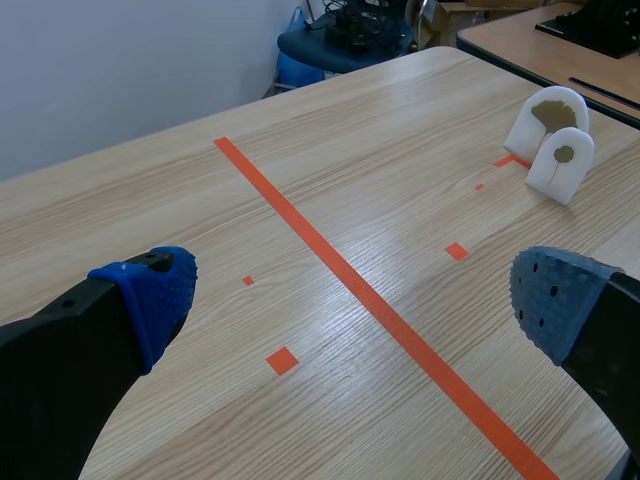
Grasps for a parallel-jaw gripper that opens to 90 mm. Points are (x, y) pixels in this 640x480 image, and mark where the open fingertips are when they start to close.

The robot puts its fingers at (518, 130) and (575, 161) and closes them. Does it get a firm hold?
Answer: No

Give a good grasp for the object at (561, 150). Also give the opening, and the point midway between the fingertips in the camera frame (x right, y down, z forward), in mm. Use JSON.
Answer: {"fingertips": [[538, 142], [595, 170]], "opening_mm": 67, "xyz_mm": [275, -104, 442]}

